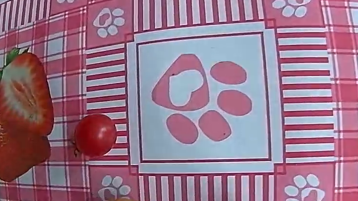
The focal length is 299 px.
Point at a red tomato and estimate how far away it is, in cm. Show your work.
Position in the image: (95, 135)
Edge pixels: (95, 114), (95, 159)
Span in pixels = 159 − 114 = 45 px
Real span ≈ 2.2 cm
Distance from the camera = focal length × real span ÷ span in pixels = 299 × 2.2 ÷ 45 = 14.6 cm
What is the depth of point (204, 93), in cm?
14.2
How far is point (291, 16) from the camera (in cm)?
12.9
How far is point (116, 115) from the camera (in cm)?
15.4
